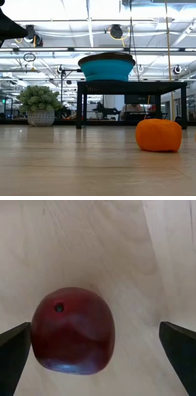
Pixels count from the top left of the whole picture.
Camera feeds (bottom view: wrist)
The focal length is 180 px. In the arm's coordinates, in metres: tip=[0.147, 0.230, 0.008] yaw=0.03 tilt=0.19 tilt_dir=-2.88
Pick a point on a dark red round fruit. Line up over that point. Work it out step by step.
Dark red round fruit: pixel (73, 331)
Where the gripper would land: (95, 328)
Gap right in the picture ≈ -0.006 m
Gap up in the picture ≈ 0.017 m
Picture right, in the arm's axes = (cos(yaw), sin(yaw)) = (cos(0.03), sin(0.03)) = (1.000, 0.030)
Picture up, in the arm's axes = (-sin(yaw), cos(yaw)) = (-0.030, 1.000)
Move = gap right * picture right + gap up * picture up = -0.006 * (1.000, 0.030) + 0.017 * (-0.030, 1.000) = (-0.007, 0.017) m
New position = tip + move = (0.147, 0.230) + (-0.007, 0.017) = (0.140, 0.247) m
Length of the move = sqrt((-0.007)^2 + 0.017^2) = 0.018 m
Already lined up (within 0.02 m)? 0.018 < 0.02, so yes
